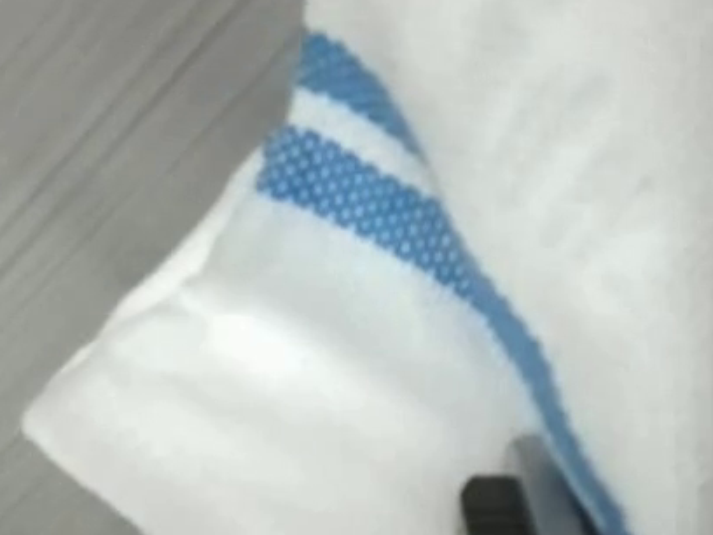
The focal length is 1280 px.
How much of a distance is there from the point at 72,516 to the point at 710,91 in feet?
0.546

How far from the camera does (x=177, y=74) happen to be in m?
0.206

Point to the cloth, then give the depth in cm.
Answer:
[561,72], 13.3 cm

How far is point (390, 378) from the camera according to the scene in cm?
17.8

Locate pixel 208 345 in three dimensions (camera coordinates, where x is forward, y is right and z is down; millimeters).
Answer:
(191, -22, 12)

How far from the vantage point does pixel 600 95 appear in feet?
0.431

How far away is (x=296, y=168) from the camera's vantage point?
177 millimetres

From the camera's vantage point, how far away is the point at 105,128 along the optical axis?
0.212 metres

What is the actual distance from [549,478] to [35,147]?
0.108 m

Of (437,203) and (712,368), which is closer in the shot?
(712,368)

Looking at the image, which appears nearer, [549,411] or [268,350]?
[549,411]

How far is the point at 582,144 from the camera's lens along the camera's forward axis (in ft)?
0.436

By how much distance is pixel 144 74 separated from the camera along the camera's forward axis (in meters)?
0.207

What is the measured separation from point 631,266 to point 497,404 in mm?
42

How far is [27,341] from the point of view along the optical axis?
0.770 feet

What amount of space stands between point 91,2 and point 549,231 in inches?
3.87

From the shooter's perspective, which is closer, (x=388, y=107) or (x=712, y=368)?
(x=712, y=368)

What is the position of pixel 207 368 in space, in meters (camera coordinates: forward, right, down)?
(0.192, -0.022, 0.015)
